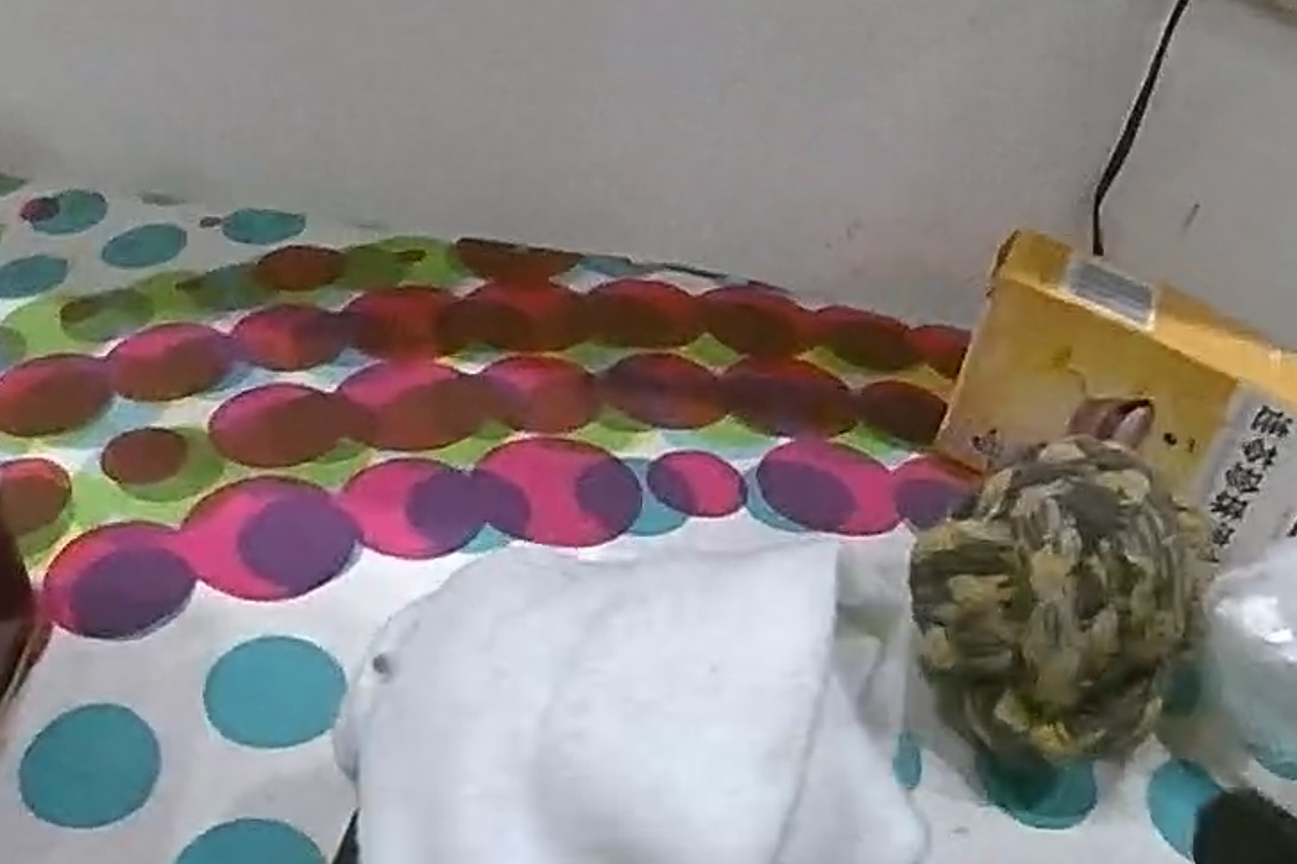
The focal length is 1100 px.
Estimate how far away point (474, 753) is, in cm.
9.4
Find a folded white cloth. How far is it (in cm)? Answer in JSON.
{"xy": [609, 821], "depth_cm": 8.6}
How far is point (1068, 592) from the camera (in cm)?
15.8
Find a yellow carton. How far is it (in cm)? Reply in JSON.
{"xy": [1145, 392], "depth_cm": 21.3}
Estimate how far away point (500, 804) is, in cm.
9.0
